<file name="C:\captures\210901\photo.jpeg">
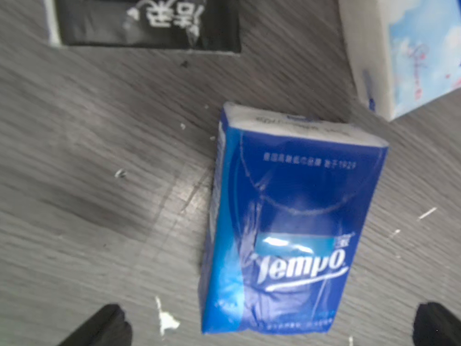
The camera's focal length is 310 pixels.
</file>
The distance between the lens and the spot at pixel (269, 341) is 0.158 metres.
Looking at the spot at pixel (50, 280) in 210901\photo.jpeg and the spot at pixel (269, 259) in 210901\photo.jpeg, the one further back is the spot at pixel (50, 280) in 210901\photo.jpeg.
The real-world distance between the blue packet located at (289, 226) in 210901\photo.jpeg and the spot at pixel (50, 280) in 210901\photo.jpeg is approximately 0.096 metres.
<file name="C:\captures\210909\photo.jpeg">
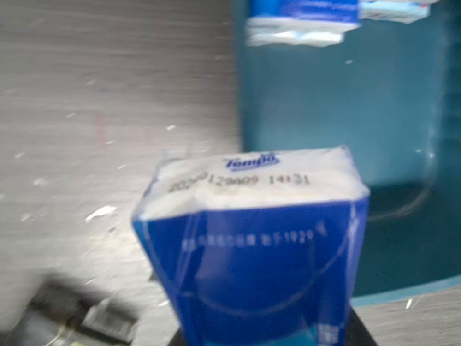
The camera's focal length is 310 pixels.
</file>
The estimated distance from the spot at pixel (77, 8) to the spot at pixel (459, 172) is 0.247 metres.
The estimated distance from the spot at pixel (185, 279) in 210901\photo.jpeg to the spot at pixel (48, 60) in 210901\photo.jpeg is 0.091 metres.
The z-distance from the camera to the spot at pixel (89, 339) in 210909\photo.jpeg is 0.201 metres.
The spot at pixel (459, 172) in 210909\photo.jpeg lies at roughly 0.186 metres from the camera.
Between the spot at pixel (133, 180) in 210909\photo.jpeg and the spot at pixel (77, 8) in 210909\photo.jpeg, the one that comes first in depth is the spot at pixel (77, 8) in 210909\photo.jpeg.
